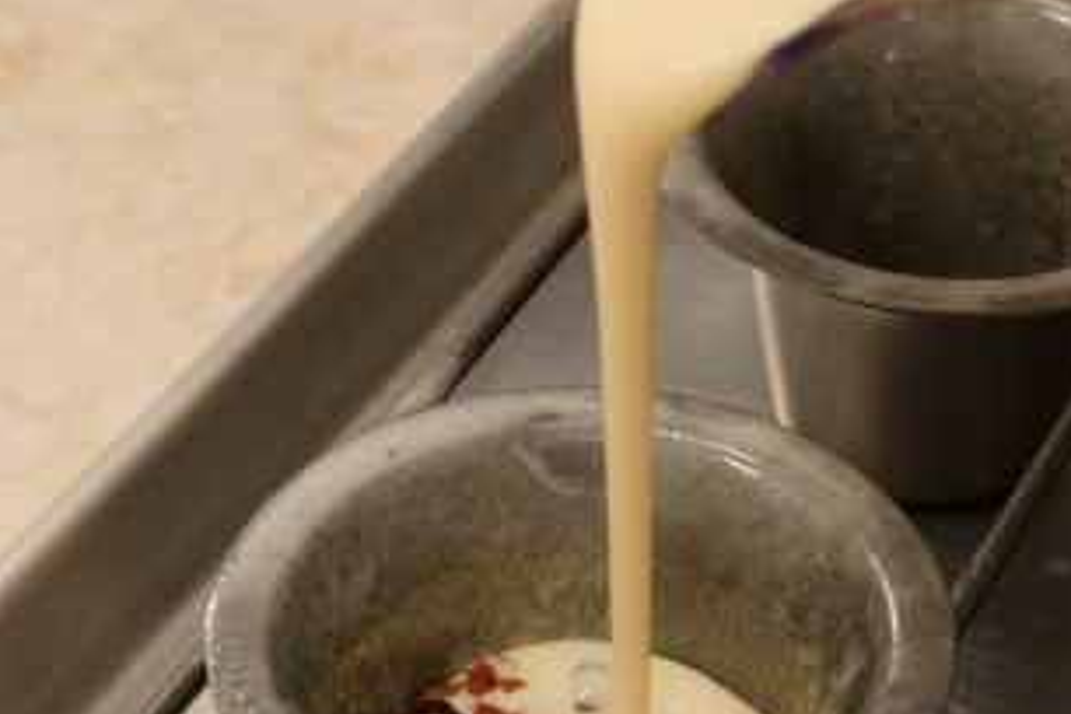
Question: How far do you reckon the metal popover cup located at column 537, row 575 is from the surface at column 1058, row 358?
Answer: It's about 0.081m.

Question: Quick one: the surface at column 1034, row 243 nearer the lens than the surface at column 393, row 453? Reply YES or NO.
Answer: NO.

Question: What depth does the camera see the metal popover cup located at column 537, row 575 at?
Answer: That's 0.539m.

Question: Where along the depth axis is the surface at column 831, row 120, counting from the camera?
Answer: Roughly 0.604m.

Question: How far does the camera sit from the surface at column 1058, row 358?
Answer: The camera is 0.580m from the surface at column 1058, row 358.

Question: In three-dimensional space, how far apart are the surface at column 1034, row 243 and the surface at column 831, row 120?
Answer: The distance is about 0.033m.

